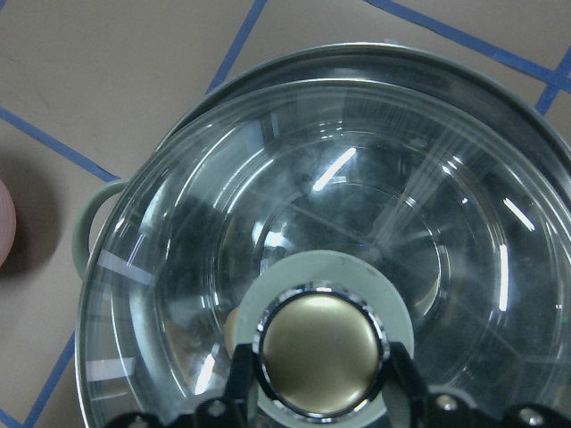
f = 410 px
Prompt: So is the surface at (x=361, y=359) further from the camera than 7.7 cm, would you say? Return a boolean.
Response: true

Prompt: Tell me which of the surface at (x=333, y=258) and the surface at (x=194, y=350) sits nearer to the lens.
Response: the surface at (x=333, y=258)

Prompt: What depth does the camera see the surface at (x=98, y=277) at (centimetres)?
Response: 20.7 cm

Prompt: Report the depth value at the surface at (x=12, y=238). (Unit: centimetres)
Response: 35.2 cm

